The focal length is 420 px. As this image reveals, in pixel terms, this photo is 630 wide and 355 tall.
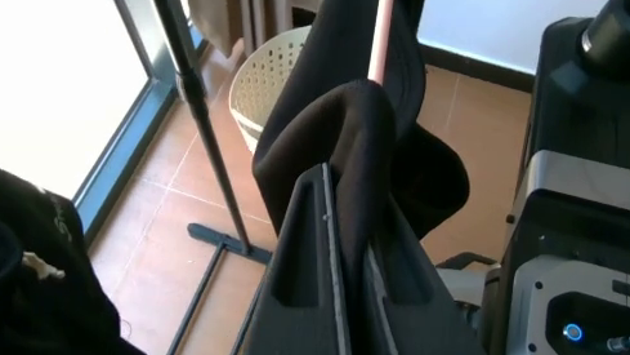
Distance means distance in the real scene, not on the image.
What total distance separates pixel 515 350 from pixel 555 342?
0.127 feet

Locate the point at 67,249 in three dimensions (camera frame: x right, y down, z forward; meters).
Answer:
(-0.319, 0.093, 0.521)

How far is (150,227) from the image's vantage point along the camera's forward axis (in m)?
1.340

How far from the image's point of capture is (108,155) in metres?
1.395

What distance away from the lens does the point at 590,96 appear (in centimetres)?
49.1

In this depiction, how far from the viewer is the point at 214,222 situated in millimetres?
1343

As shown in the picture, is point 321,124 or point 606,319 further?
point 606,319

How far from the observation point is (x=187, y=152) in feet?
4.769

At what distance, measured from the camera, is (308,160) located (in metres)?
0.157

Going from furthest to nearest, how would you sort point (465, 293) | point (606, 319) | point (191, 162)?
point (191, 162) → point (465, 293) → point (606, 319)

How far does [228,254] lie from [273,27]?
0.807 metres

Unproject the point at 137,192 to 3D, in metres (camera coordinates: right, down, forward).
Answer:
(-0.604, 0.054, 1.393)

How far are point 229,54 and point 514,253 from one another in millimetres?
1345

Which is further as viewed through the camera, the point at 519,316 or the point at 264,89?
the point at 264,89

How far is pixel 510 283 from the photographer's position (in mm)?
437

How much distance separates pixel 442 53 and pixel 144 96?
108.6 cm

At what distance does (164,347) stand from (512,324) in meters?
1.063

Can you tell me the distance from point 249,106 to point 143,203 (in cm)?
48.8

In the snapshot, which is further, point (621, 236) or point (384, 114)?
point (621, 236)

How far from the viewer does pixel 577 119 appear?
481mm

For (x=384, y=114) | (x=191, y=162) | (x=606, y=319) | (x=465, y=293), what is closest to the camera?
(x=384, y=114)

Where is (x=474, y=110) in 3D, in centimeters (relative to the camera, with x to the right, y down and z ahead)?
(57.7, -24.1, 152.4)

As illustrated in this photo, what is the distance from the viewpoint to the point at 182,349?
1186 millimetres
